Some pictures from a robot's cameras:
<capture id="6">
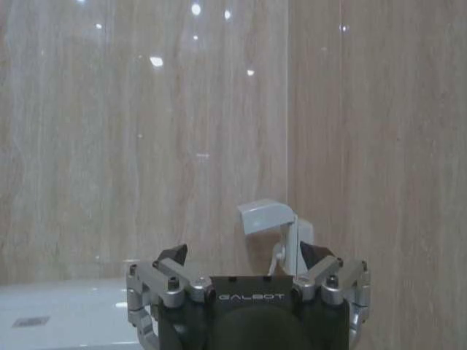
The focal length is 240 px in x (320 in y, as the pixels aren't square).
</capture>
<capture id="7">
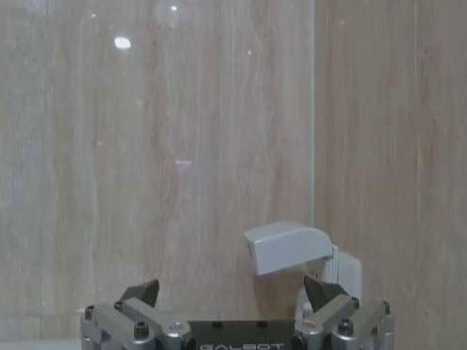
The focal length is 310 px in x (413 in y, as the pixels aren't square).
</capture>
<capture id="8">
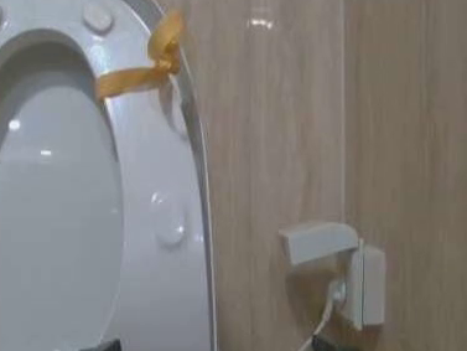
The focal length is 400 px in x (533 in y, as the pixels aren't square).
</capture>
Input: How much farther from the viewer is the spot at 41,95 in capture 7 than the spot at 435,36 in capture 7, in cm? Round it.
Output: 15 cm.
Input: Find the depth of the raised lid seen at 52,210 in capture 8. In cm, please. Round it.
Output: 45 cm.
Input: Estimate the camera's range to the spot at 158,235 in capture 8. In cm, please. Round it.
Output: 36 cm.
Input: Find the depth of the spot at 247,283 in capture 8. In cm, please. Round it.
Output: 71 cm.
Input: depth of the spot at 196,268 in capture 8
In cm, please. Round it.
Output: 35 cm.
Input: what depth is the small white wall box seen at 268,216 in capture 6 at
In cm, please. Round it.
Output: 46 cm.
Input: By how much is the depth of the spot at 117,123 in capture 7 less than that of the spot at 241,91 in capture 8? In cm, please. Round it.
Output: 25 cm.
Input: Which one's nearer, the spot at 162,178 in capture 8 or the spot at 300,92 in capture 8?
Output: The spot at 162,178 in capture 8.
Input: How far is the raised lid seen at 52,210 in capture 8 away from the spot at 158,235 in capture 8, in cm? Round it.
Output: 17 cm.
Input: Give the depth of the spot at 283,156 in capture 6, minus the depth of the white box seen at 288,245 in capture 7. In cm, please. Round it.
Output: 23 cm.
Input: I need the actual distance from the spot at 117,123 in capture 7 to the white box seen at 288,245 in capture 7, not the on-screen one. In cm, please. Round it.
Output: 32 cm.
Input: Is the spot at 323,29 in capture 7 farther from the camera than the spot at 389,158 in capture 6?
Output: Yes.
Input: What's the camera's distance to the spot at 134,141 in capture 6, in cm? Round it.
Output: 58 cm.
